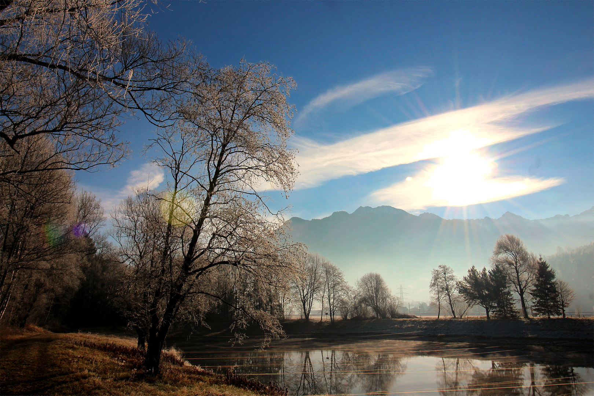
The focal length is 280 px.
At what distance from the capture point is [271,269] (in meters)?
6.70

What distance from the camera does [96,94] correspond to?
412 centimetres

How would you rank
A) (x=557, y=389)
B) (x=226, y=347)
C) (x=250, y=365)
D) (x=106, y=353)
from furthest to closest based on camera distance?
(x=226, y=347), (x=250, y=365), (x=557, y=389), (x=106, y=353)

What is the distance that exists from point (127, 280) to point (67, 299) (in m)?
34.1

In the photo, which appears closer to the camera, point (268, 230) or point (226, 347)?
point (268, 230)

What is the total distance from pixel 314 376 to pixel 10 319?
21841 mm

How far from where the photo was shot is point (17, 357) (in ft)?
28.0

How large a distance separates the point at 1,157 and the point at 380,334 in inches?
1755

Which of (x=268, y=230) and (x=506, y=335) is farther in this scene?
(x=506, y=335)

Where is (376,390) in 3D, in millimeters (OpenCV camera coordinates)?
(3678, 8887, 12758)

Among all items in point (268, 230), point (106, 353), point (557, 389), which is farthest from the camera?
point (557, 389)

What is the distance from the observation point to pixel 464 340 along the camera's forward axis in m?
31.8

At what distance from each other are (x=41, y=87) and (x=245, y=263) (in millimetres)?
4969

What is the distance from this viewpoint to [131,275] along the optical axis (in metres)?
8.06

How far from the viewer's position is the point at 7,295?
1507 centimetres

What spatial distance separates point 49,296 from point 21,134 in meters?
29.7

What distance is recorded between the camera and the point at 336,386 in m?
13.5

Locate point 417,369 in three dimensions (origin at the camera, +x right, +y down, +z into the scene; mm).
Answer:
(7491, 10684, 17203)

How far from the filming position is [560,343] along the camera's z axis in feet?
84.5

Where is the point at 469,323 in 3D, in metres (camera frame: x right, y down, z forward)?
(23.15, 16.81, 37.12)

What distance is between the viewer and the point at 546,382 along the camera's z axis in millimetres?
13906

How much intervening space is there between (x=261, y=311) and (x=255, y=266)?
1.48 m

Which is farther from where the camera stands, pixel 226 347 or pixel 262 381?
pixel 226 347
